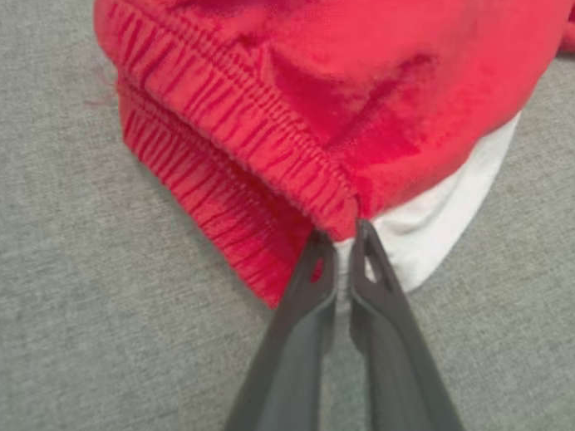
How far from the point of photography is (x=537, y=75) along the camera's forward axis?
5.58 inches

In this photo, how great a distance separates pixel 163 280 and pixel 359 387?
0.06m

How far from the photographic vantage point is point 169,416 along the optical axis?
9.9 cm

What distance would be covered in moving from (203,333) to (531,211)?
114mm

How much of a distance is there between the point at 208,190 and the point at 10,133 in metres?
0.07

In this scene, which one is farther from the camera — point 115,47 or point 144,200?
point 144,200

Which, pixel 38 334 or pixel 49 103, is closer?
pixel 38 334

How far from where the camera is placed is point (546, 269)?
4.90 inches

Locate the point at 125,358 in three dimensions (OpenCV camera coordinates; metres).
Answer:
(-0.040, 0.035, 0.103)

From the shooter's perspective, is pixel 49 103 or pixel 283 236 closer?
pixel 283 236

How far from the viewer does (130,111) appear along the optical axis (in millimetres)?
121

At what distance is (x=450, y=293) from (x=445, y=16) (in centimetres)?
8.6

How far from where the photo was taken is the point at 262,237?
112mm

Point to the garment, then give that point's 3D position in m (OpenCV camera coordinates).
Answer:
(340,49), at (0.014, -0.044, 0.106)

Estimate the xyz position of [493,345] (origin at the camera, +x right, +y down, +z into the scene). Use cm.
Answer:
(6.0, 3.8, 11.3)

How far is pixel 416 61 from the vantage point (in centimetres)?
11.5

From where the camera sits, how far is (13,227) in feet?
0.38

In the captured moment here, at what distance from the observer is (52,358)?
10.2 centimetres
